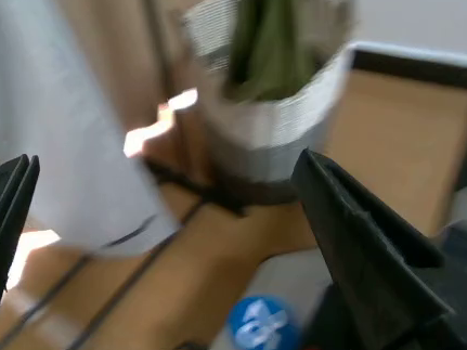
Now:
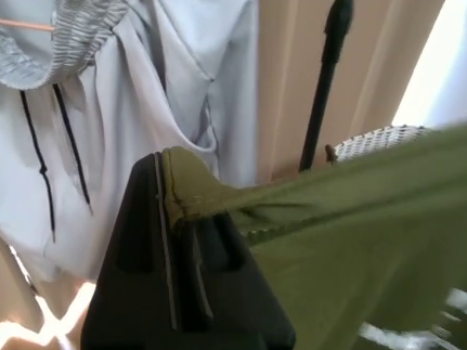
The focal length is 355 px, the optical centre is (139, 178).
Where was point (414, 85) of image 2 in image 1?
out of view
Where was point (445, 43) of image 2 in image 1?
out of view
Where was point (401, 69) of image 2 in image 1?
out of view
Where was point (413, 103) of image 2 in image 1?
out of view
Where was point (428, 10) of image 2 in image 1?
out of view
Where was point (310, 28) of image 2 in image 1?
out of view
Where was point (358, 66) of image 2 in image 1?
out of view
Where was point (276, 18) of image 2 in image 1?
out of view
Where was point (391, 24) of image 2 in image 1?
out of view
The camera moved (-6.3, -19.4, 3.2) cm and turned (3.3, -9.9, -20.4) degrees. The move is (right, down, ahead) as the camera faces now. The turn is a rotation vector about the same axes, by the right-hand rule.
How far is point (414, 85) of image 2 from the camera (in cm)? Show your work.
Match in image 1: out of view, so can't triangulate
Depth ≈ 109.3 cm
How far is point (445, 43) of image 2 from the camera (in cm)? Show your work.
Match in image 1: out of view, so can't triangulate
Depth ≈ 102.7 cm
